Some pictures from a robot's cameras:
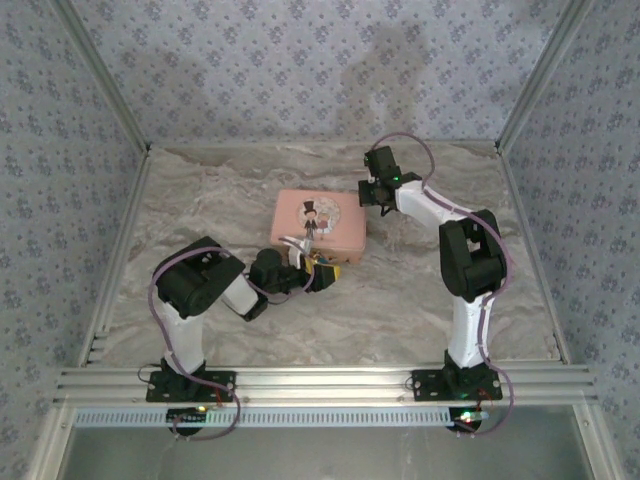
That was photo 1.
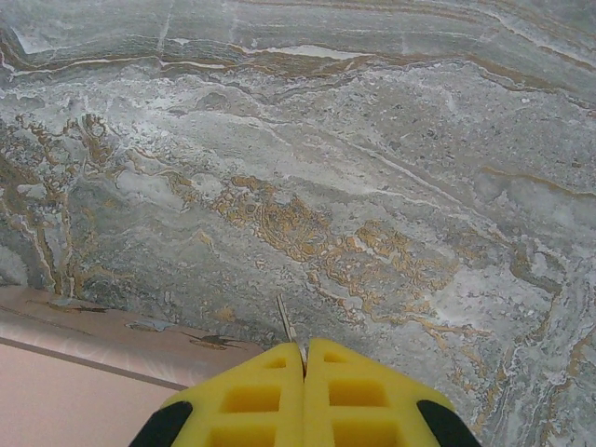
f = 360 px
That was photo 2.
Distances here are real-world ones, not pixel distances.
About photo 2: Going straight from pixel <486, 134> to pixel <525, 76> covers 4.1 cm.
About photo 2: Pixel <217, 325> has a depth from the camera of 17.3 cm.
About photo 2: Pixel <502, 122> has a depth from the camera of 18.9 cm.
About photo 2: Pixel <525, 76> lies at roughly 19.3 cm from the camera.
